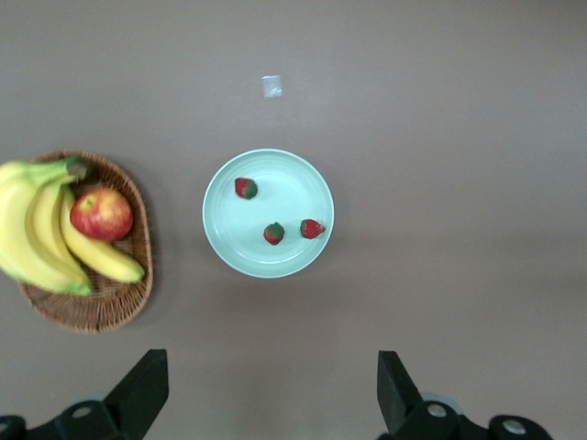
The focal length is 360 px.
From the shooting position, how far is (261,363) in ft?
1.999

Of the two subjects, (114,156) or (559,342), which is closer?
(114,156)

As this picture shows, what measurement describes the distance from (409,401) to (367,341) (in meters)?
0.523

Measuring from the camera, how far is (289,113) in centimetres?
53.6

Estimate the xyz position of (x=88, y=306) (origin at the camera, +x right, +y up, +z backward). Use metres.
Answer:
(-0.333, -0.133, -0.565)

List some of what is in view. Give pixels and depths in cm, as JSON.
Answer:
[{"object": "plate", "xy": [293, 179], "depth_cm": 55.0}, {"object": "small pale scrap", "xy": [271, 87], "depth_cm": 52.8}]

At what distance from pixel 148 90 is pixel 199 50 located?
0.313 feet

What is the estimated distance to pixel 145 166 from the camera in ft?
1.778

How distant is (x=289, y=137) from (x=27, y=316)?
0.516 metres

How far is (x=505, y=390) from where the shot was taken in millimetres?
635

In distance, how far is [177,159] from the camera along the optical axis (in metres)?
0.542

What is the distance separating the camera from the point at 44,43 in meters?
0.505

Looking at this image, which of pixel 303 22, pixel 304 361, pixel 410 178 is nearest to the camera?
pixel 303 22

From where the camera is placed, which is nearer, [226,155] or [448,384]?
[226,155]

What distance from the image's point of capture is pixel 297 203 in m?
0.557

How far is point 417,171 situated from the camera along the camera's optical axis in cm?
55.9

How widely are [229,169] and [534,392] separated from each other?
664 mm

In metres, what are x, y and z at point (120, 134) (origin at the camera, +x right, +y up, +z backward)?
(-0.265, 0.135, -0.532)
